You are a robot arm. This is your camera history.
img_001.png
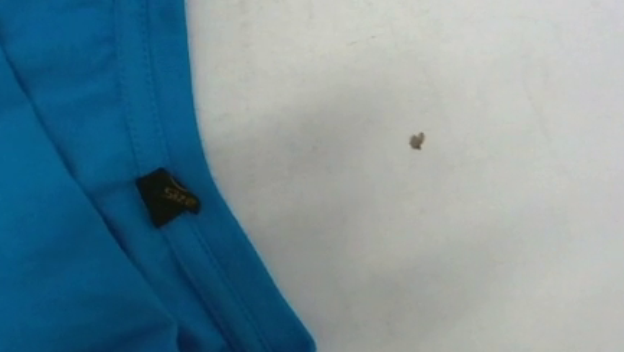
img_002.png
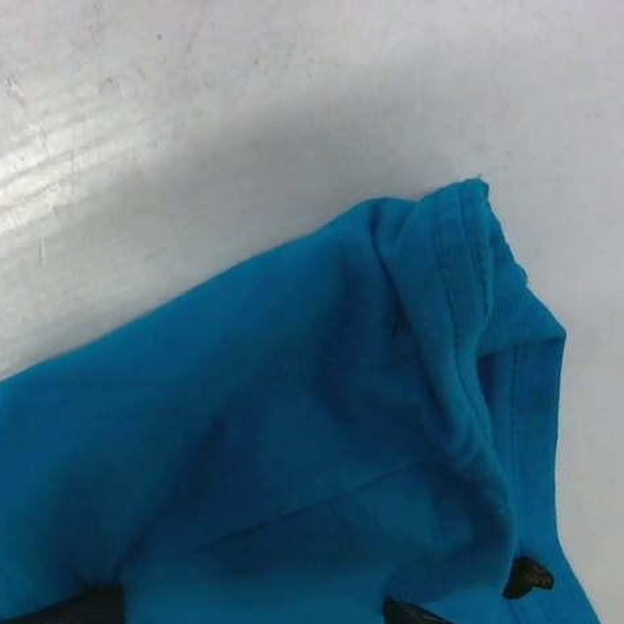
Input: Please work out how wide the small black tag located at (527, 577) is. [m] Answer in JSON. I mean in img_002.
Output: {"answer_m": 0.010}
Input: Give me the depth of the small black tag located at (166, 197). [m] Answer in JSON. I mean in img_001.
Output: {"answer_m": 0.171}
